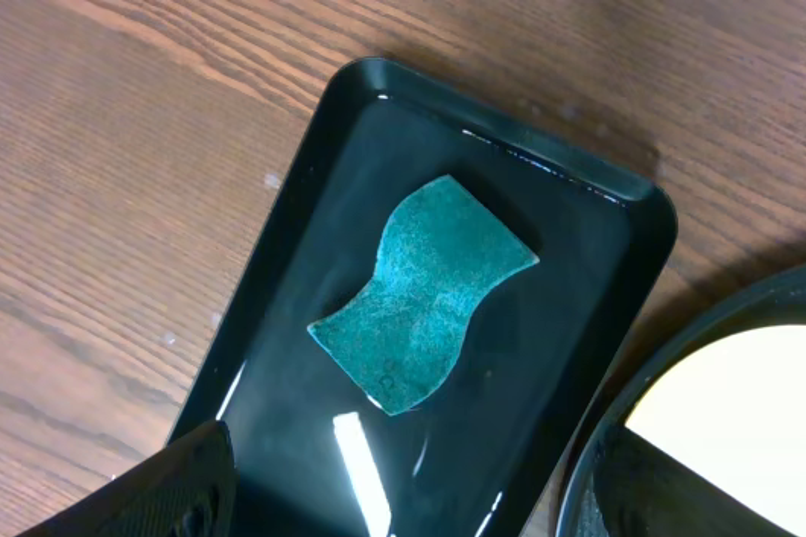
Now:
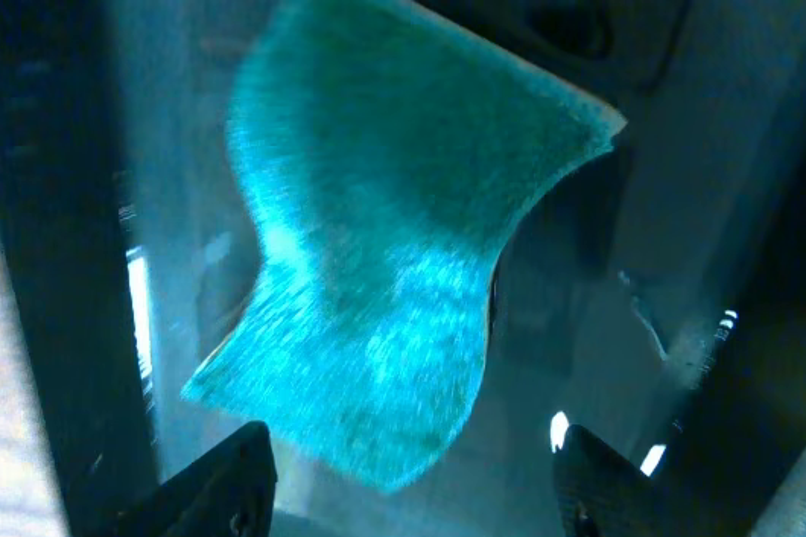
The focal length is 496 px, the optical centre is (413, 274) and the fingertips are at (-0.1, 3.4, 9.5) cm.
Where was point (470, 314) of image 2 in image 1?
[460, 325]
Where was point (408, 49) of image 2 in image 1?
[468, 211]
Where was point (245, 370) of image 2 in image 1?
[343, 327]
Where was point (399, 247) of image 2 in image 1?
[442, 283]
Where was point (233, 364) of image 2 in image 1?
[338, 323]
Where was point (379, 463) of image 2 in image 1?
[393, 395]
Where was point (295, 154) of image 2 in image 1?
[413, 234]
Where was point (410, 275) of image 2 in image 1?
[442, 297]
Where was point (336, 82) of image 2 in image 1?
[439, 214]
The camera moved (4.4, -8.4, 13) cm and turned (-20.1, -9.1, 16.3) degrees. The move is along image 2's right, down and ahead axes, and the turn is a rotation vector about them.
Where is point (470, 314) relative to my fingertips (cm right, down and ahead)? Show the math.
Same point in image 1: (460, 325)
Lens distortion: small
Without the rotation = (460, 325) rotated by (20.1, 9.1, -16.3) degrees = (531, 121)
Shift in y = 121 - 314 = -193 px
Pixels from centre = 121 - 274 = -153 px
Depth = (focal length · move down - pixels from centre · move ahead) / shift = (496 · (-8.4) - (-153) · 13) / (-193) = (-4166.4 - (-1989)) / (-193) = -2177.4 / (-193) = 11.3 cm
Right of the camera = (x - centre x) · depth / focal length = (470 - 413) · 11.3 / 496 = 1.3 cm
Down from the camera = (y - centre y) · depth / focal length = (314 - 274) · 11.3 / 496 = 0.9 cm
Offset = (right, down, depth) - fingertips = (1.3, 0.9, 11.3) - (-0.1, 3.4, 9.5) = (1.4, -2.5, 1.8) cm
If I closed now, would that point be between the fingertips? no
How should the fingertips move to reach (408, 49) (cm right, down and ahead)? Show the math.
Same point in image 1: (468, 211)
Lens distortion: small
Without the rotation = (468, 211) rotated by (20.1, 9.1, -16.3) degrees = (511, -14)
Shift in x = 511 - 408 = 103 px
Pixels from centre = 511 - 413 = 98 px
Depth = (focal length · move right - pixels from centre · move ahead) / shift = (496 · 4.4 - 98 · 13) / 103 = (2182.4 - 1274) / 103 = 908.4 / 103 = 8.8 cm
Right of the camera = (x - centre x) · depth / focal length = (408 - 413) · 8.8 / 496 = -0.1 cm
Down from the camera = (y - centre y) · depth / focal length = (49 - 274) · 8.8 / 496 = -4.0 cm
Offset = (right, down, depth) - fingertips = (-0.1, -4.0, 8.8) - (-0.1, 3.4, 9.5) = (0.0, -7.4, -0.7) cm
If I closed now, would that point be between the fingertips? no
